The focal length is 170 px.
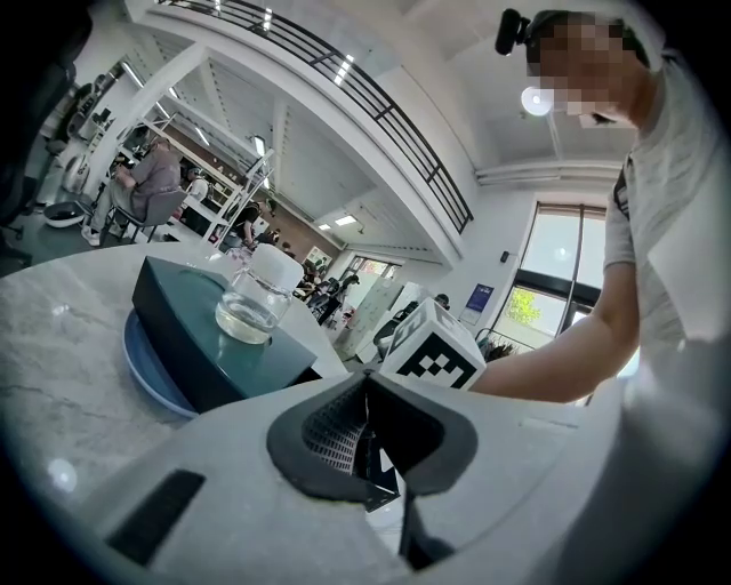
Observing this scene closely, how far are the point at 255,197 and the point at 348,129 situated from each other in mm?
5361

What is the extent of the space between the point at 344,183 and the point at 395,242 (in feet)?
6.792

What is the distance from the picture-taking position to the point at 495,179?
296.6 centimetres

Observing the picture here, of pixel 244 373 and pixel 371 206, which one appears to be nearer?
pixel 244 373

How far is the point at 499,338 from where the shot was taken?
2.137m

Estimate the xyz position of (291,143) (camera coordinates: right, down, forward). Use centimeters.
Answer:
(-142.7, -280.9, 255.8)

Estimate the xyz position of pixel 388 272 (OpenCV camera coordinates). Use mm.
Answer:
(686, -512, 5142)

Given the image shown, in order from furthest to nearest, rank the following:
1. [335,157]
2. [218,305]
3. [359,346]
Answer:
[359,346], [335,157], [218,305]

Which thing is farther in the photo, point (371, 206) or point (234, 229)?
point (371, 206)

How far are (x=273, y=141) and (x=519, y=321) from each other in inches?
210.24

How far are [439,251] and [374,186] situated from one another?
1636mm

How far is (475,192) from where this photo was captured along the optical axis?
3377mm

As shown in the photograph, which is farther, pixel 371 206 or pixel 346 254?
pixel 346 254

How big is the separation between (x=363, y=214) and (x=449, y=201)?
1959 millimetres

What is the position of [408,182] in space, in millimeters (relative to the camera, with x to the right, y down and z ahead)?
(602, -1535, 2191)

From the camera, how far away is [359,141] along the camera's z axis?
1742 millimetres

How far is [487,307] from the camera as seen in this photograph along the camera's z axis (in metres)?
2.294

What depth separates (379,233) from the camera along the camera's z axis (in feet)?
14.904

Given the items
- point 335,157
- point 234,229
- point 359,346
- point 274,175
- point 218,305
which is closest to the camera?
point 218,305

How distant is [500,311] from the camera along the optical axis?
2.326 m

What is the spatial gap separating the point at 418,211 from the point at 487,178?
258.1cm

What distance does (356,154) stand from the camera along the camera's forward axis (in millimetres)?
1834

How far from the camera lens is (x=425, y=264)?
3.764 metres
